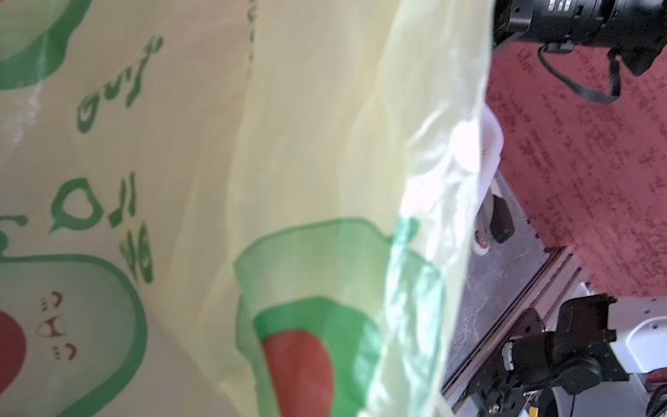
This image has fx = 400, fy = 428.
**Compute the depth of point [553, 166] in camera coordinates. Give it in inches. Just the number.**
28

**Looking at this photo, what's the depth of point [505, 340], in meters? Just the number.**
0.52

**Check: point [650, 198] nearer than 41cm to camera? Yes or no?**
No.

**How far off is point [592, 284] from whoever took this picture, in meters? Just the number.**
0.72

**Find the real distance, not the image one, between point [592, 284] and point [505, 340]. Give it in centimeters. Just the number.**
33

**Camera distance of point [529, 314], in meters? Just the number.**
0.57

